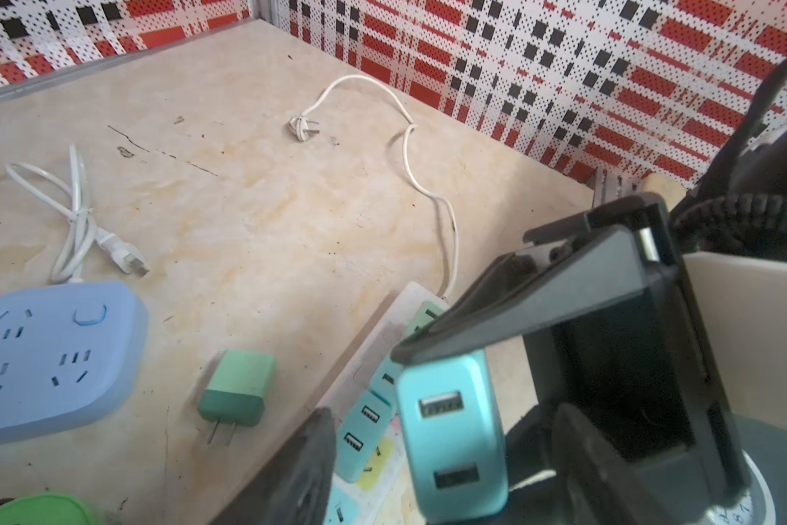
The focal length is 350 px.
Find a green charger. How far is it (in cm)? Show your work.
Pixel: (236, 385)
Edges: (205, 389), (265, 405)
Size in the image = √((265 - 205)² + (405 - 389)²) = 62 px
Physical size ≈ 4.5 cm
Depth = focal length × physical size / size in the image = 350 × 4.5 / 62 = 25.4 cm
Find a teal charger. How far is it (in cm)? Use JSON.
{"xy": [450, 436], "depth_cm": 9.4}
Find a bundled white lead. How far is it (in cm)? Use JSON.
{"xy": [70, 214], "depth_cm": 31.1}
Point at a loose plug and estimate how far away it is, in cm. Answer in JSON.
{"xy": [300, 127], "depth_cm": 46.6}
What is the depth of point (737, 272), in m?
0.11
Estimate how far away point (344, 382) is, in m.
0.28
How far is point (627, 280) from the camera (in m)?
0.11
